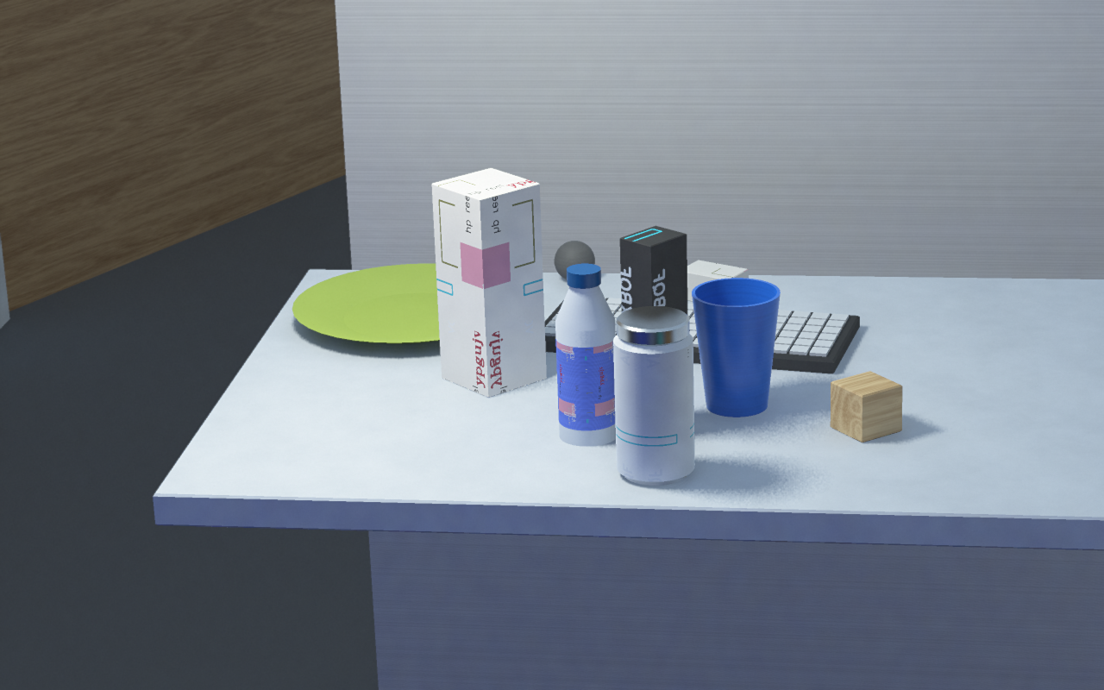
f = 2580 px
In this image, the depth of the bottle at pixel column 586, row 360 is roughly 2.3 m.
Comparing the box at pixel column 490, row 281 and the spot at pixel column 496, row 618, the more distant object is the spot at pixel column 496, row 618.
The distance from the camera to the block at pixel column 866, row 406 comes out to 2.3 m.
